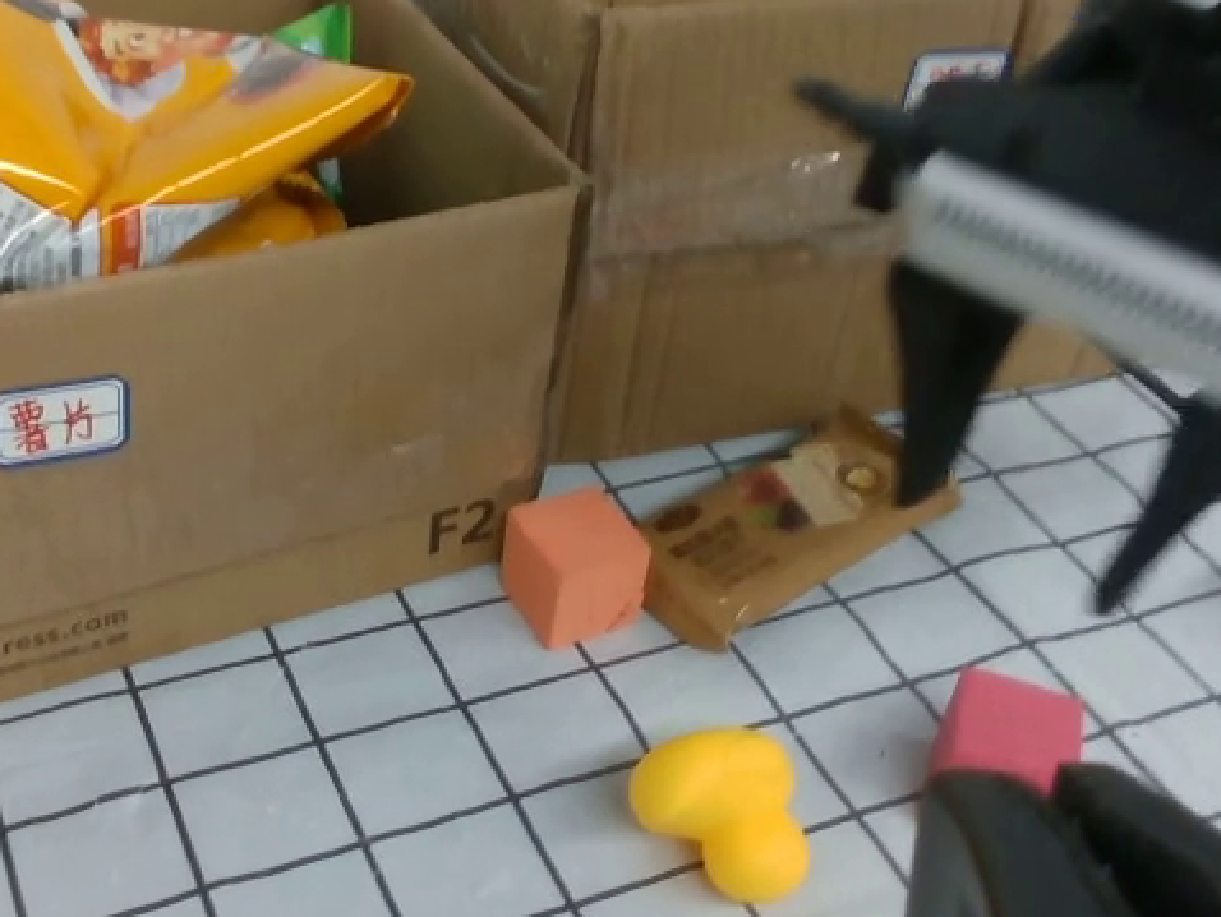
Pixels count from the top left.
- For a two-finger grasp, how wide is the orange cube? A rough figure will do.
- 5 cm
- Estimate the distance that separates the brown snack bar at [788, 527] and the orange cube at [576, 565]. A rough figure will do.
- 9 cm
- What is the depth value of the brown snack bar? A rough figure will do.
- 55 cm
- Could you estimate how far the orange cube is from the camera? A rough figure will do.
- 51 cm
